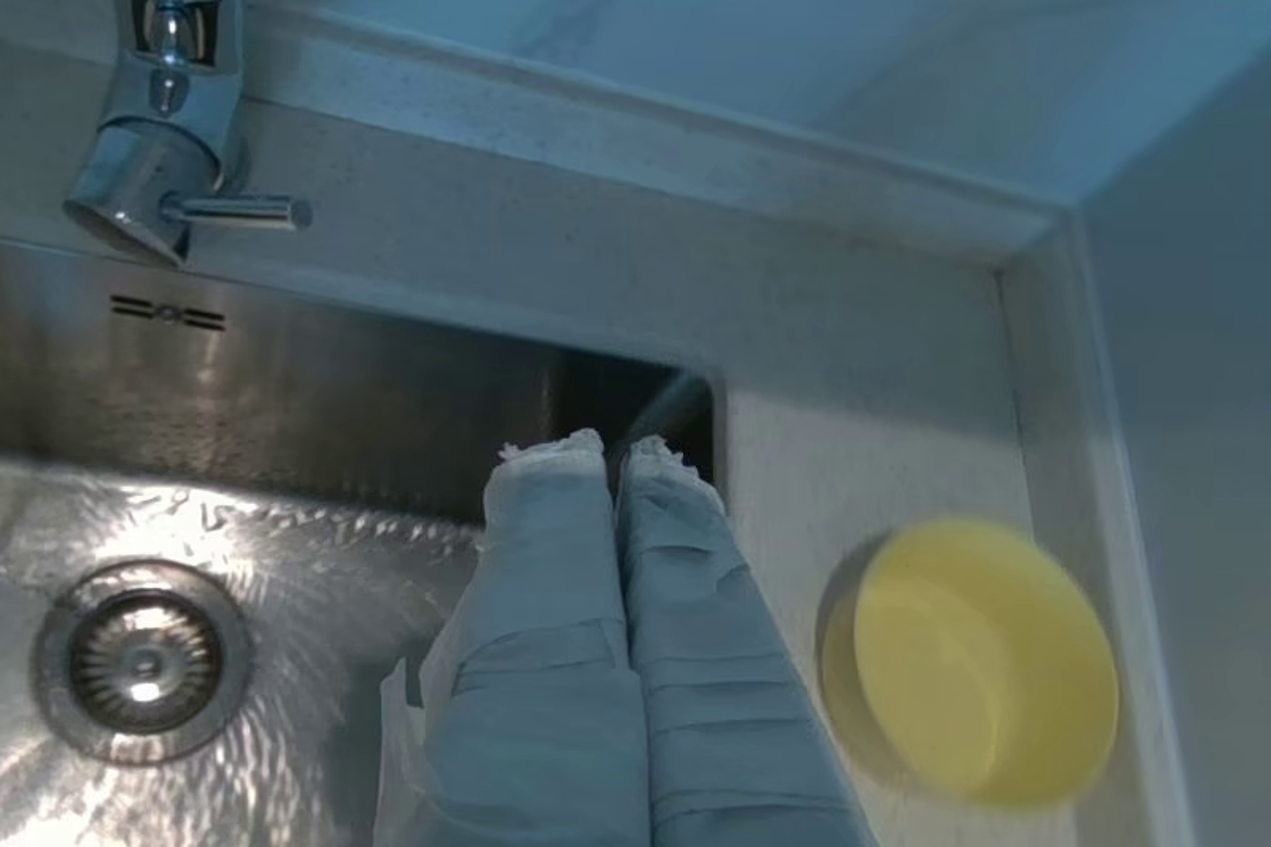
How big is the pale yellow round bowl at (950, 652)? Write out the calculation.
Physical span ≈ 13.0 cm
Edge pixels: (832, 615), (1117, 705)
Span in the image = √((1117 - 832)² + (705 - 615)²) = 299 px
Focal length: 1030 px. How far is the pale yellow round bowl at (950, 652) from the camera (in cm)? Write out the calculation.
Distance = focal length · physical span / span in the image = 1030 · 13.0 / 299 = 44.8 cm
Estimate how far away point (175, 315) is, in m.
0.47
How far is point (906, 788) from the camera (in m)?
0.43
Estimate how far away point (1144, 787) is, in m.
0.45
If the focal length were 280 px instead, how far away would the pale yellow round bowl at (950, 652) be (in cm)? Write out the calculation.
Distance = focal length · physical span / span in the image = 280 · 13.0 / 299 = 12.2 cm
